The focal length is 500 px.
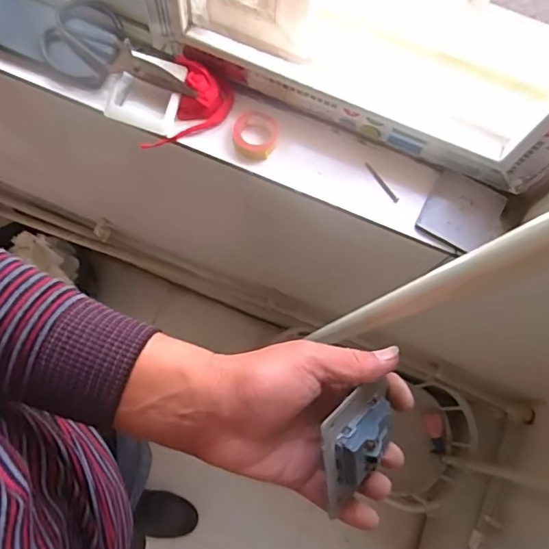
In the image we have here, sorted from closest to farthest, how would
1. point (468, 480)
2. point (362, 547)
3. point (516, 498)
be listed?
point (516, 498) → point (468, 480) → point (362, 547)

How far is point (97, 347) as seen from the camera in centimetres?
31.7

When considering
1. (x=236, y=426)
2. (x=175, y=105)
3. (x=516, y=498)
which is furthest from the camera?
(x=516, y=498)

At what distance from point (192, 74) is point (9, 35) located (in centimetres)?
24.4

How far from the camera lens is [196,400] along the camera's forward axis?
0.310 meters

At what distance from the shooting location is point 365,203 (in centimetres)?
62.3

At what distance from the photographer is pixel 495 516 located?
3.412ft

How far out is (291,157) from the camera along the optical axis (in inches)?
24.55

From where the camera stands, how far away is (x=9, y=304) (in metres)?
0.319

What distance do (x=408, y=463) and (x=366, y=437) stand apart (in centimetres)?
126.2

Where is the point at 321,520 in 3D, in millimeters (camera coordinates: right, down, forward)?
(129, 675, 1384)

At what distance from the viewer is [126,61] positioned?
61.5cm

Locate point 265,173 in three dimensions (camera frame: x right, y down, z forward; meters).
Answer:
(-0.011, -0.124, 0.620)

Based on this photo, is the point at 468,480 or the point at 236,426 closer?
the point at 236,426

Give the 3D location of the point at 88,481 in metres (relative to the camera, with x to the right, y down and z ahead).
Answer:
(-0.143, 0.159, 0.388)

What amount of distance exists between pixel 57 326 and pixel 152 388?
7.2cm

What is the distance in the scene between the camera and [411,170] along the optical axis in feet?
2.129

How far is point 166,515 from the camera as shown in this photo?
129.0cm

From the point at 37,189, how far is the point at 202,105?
716mm

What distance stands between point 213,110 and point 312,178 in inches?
5.96

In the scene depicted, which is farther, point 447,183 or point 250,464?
point 447,183

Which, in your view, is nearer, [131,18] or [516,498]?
[131,18]

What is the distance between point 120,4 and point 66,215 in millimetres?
677
